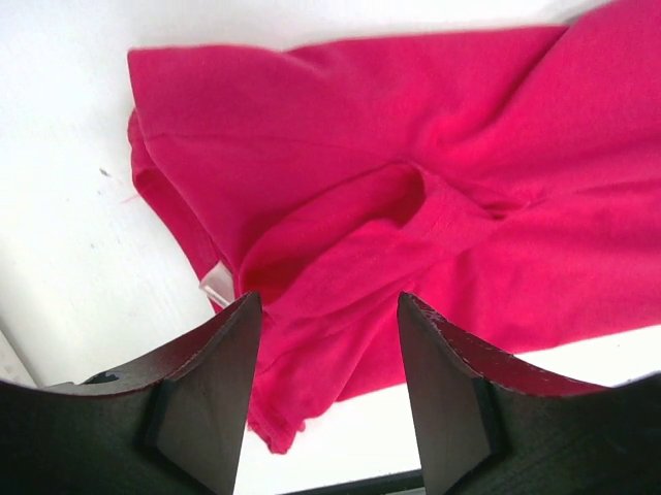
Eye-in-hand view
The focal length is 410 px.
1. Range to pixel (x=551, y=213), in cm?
It's 23.2 cm away.
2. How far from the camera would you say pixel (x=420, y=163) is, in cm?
Around 21.9 cm.
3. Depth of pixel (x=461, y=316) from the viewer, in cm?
I'd estimate 25.5 cm.
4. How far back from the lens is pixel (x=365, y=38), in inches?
The camera is 8.5 in from pixel (x=365, y=38).
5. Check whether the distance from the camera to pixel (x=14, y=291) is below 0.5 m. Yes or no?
Yes
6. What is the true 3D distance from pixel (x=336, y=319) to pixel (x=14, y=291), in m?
About 0.222 m.
